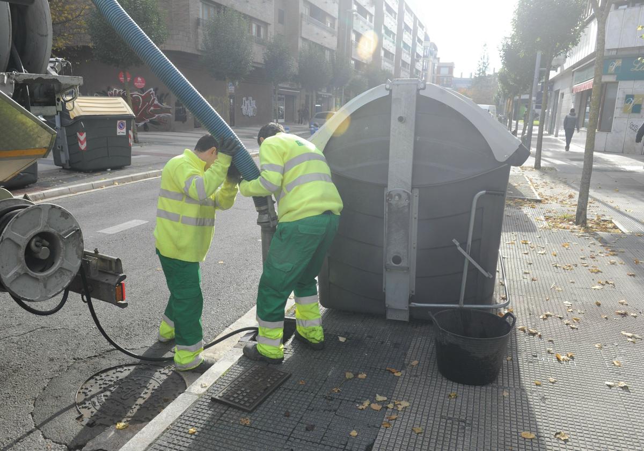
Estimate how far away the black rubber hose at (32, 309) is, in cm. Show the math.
Edge pixels: (11, 297), (69, 293)
True size ≈ 33.4 cm
Size in the image = √((69 - 11)² + (297 - 293)²) = 58 px
Focal length ≈ 520 px
Distance = focal length · true size / size in the image = 520 · 33.4 / 58 = 299.4 cm
